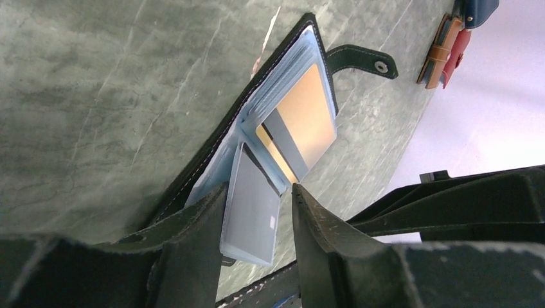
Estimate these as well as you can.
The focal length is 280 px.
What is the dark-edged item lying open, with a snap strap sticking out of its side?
An open card holder or wallet

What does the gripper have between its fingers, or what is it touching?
A pale grey card

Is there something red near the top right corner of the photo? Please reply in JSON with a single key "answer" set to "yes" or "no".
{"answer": "yes"}

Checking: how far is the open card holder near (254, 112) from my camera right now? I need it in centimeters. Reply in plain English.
The open card holder near (254, 112) sits 15.0 centimeters from the camera.

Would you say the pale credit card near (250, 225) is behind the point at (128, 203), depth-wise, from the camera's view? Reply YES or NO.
YES

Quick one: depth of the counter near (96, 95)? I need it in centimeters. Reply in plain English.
The depth at the counter near (96, 95) is 9.6 centimeters.

